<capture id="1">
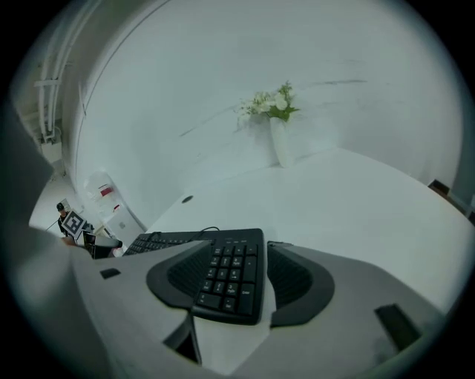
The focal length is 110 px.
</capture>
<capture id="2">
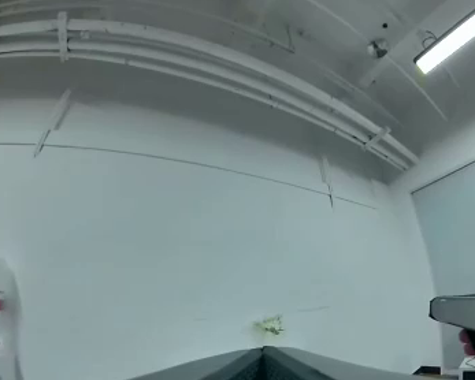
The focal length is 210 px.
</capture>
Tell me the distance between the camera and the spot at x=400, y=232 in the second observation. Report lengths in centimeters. ~229.9 cm
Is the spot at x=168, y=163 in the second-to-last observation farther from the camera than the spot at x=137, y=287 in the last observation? no
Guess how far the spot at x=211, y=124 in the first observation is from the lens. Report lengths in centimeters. ~47.4 cm
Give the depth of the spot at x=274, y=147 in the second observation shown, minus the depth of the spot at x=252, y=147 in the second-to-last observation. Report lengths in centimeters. 159.1 cm
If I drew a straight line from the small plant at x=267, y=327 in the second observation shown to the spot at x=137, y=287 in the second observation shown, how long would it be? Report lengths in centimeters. ~82.7 cm
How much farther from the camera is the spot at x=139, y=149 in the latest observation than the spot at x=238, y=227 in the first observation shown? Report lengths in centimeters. 128.7 cm
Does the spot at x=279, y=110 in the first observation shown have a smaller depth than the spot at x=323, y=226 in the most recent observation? yes
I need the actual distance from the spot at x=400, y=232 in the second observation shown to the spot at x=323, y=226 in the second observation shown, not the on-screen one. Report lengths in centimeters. ~154.0 cm
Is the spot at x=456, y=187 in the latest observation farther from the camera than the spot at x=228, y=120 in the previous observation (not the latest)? yes
